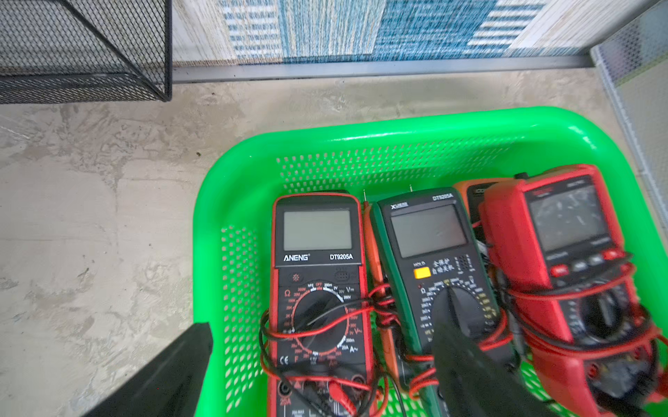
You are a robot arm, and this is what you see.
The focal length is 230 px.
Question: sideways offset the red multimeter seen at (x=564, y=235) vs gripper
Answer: It comes to 18 cm to the right.

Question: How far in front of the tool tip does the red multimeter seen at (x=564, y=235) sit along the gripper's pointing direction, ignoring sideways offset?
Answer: 8 cm or so.

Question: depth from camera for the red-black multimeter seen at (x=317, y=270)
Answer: 20 cm, roughly.

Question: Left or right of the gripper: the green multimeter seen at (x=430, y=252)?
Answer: From what I can see, right.

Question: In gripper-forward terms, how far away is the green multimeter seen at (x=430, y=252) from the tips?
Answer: About 9 cm.

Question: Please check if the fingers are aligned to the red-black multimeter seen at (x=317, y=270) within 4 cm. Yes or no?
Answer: No.

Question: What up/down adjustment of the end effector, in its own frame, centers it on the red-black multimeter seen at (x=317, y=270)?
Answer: Move the gripper 5 cm down.

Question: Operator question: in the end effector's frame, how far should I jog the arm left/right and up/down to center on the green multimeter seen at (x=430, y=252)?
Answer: Shift 9 cm to the right and 4 cm down.

